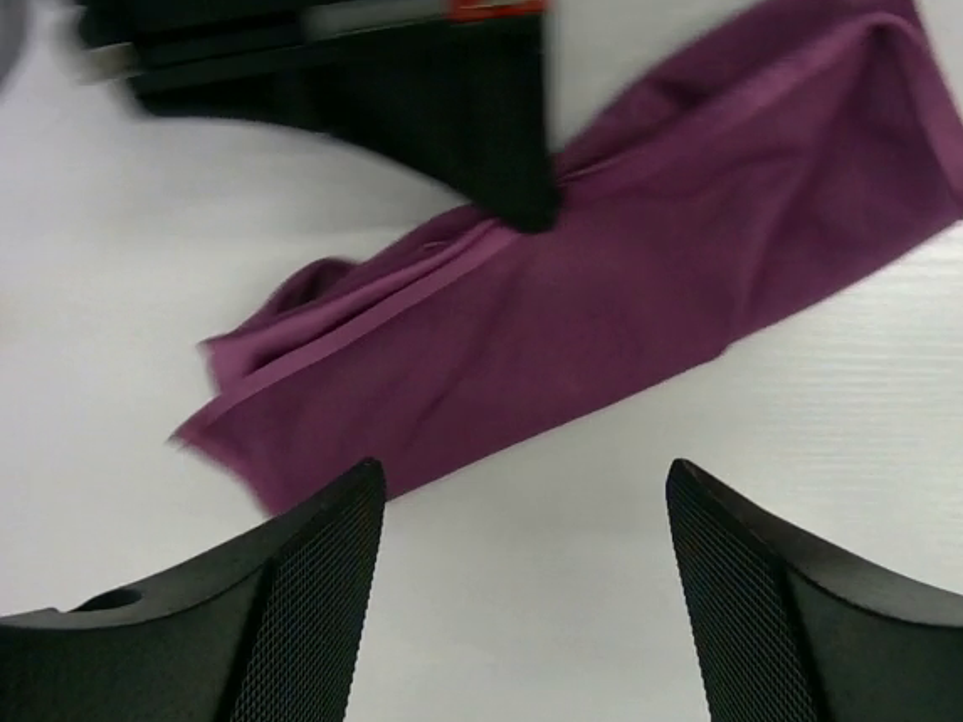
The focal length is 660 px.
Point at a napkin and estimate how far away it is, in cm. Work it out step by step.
Pixel: (589, 311)
Edges: (220, 464), (939, 69)
Span in the image = √((939 - 220)² + (464 - 69)²) = 820 px
Physical span ≈ 25.3 cm
Depth = focal length × physical span / span in the image = 660 × 25.3 / 820 = 20.4 cm
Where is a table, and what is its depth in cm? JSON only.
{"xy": [891, 454], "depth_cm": 21.2}
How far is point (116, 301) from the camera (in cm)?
26.7
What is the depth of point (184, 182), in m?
0.246
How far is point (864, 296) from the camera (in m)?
0.202
